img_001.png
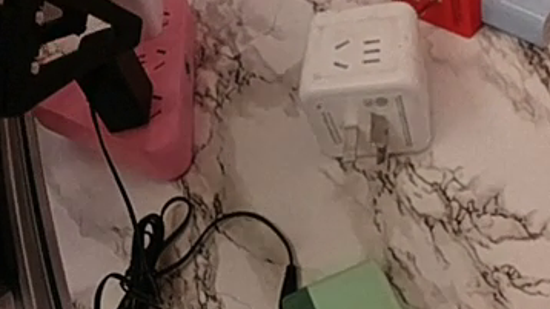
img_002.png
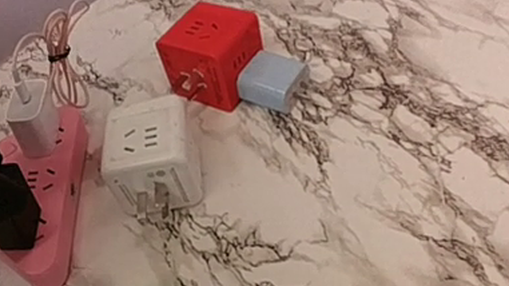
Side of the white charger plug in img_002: left.
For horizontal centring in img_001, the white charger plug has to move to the left.
